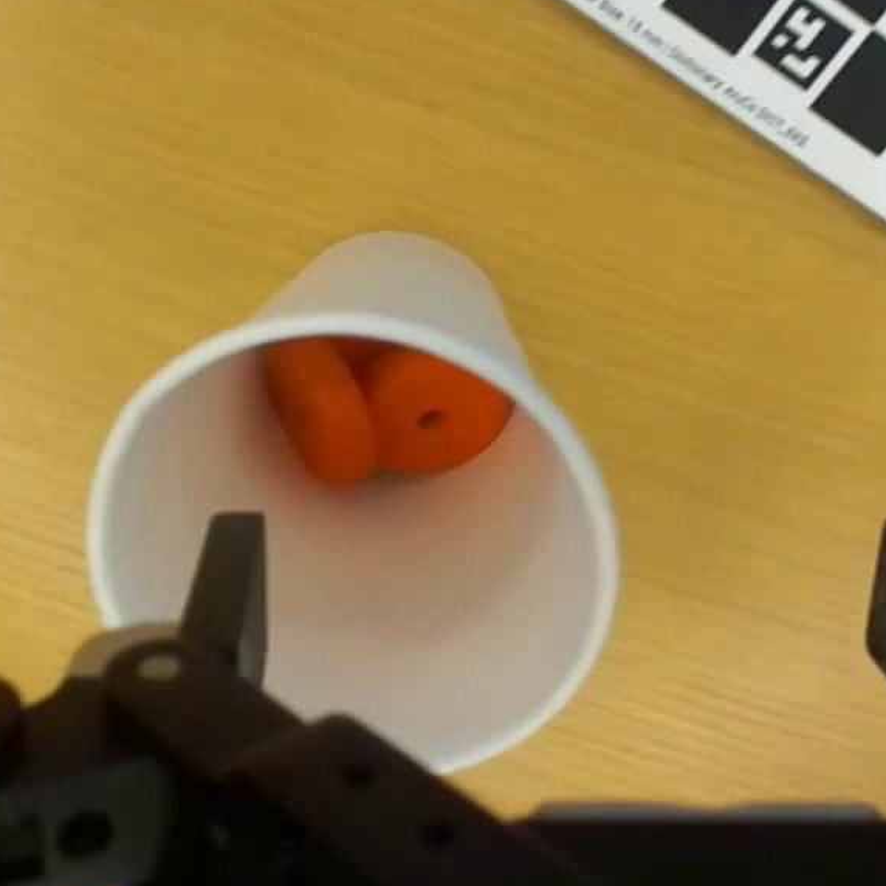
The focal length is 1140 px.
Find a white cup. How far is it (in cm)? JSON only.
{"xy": [431, 609], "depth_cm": 23.6}
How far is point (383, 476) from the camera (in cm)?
28.4
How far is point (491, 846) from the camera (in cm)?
8.4
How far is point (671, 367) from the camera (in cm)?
28.3
